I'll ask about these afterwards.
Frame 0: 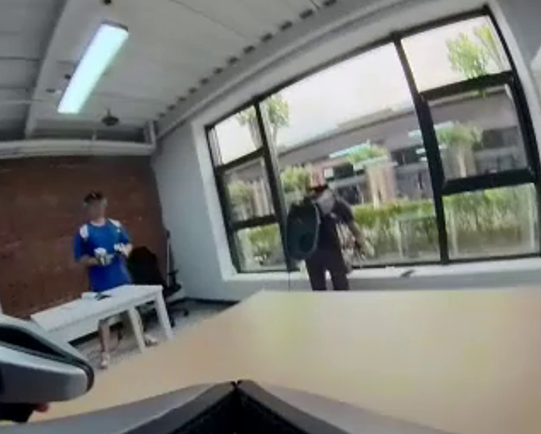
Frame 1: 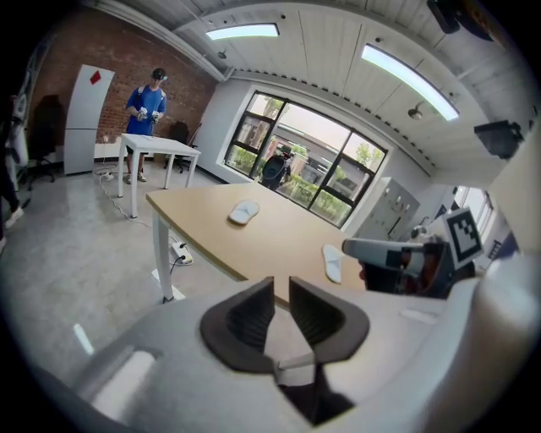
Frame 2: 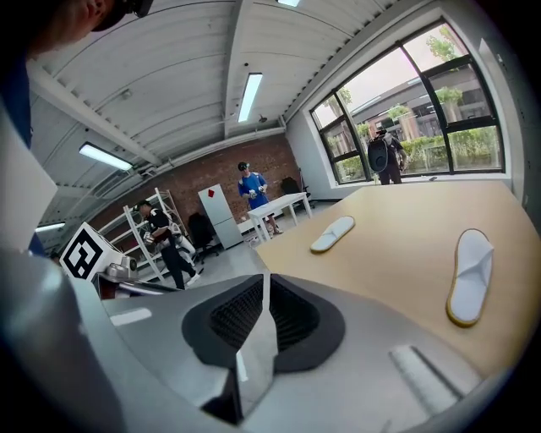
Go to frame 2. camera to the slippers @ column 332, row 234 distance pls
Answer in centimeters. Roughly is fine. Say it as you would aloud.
Forty-five centimetres
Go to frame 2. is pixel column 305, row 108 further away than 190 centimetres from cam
Yes
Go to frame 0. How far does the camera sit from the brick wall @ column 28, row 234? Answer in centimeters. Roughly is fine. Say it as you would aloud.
Two hundred eighteen centimetres
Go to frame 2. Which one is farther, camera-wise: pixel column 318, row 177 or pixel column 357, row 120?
Pixel column 318, row 177
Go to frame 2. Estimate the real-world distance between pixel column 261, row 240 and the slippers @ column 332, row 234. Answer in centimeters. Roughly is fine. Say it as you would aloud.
One hundred sixty-six centimetres
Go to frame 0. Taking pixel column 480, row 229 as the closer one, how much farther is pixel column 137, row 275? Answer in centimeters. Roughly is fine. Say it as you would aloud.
One hundred fourteen centimetres
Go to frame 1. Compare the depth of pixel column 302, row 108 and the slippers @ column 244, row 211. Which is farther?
Pixel column 302, row 108
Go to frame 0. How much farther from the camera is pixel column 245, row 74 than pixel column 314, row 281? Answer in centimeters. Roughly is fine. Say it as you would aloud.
Fifty centimetres
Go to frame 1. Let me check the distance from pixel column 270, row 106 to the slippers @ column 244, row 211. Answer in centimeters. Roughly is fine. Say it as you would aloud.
Three hundred seventeen centimetres
